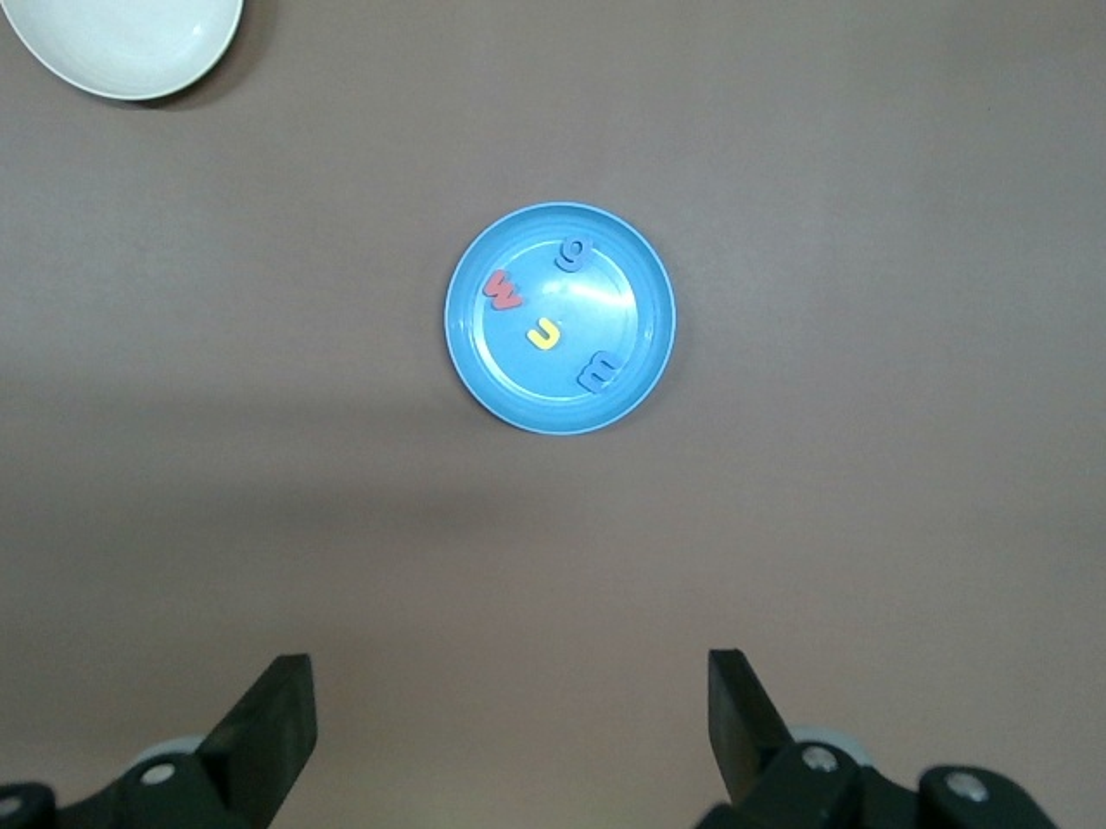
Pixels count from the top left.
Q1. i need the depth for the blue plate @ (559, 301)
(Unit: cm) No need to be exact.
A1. I'd estimate 59cm.

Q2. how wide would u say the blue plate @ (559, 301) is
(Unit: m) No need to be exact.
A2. I'd put it at 0.20m.

